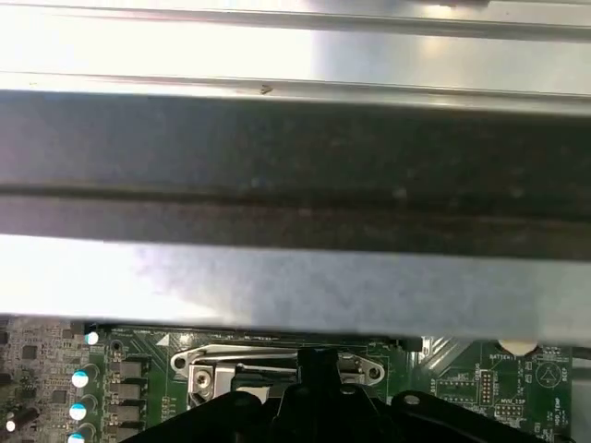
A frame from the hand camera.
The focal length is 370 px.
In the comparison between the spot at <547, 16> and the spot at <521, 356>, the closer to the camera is the spot at <521, 356>.
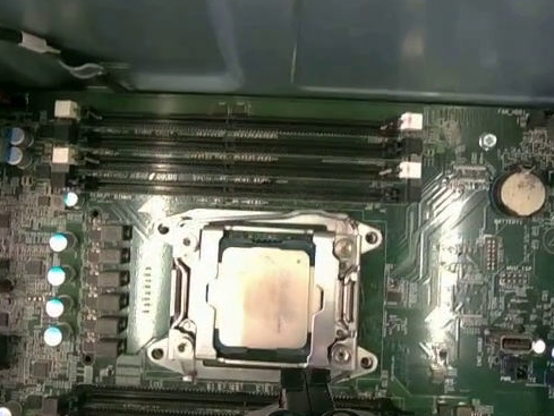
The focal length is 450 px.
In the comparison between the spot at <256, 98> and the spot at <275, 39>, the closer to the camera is the spot at <275, 39>.
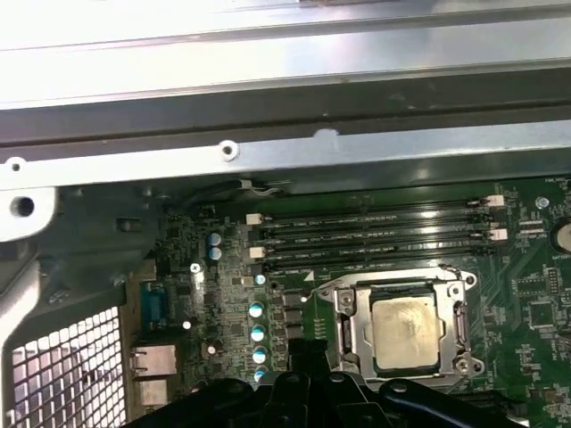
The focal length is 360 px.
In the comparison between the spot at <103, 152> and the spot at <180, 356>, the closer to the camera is the spot at <103, 152>.
